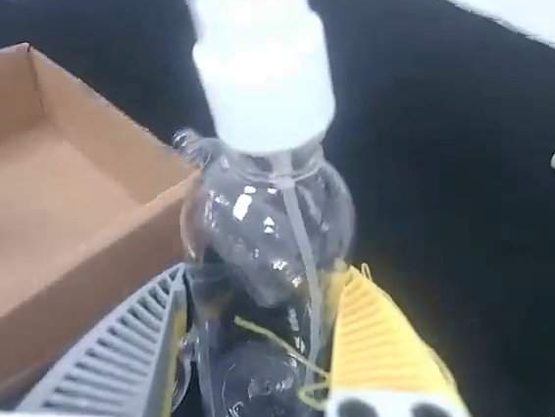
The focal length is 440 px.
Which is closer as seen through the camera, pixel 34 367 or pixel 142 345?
pixel 142 345

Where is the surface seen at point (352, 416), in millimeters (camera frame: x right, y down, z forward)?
(13, 36, 79)

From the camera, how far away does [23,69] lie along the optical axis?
265 mm

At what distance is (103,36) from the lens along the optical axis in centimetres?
39.9

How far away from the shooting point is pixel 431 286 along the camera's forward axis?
0.820 ft

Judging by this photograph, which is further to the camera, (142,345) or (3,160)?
(3,160)

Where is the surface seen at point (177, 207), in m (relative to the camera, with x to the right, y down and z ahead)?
(-0.044, 0.000, 0.193)

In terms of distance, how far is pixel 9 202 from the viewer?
0.789 ft

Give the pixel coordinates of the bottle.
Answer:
(267, 239)

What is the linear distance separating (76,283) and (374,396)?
0.13m

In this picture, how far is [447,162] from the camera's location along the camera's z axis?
13.44 inches

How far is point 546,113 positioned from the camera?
424 mm

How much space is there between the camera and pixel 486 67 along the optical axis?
0.47 m

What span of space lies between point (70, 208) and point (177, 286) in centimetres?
16.3

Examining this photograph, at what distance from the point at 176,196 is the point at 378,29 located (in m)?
0.40

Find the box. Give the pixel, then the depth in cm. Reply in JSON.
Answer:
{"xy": [42, 199], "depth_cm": 24.6}

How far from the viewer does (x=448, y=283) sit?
25.3cm

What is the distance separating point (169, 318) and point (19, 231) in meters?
0.17

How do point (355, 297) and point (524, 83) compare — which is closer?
point (355, 297)
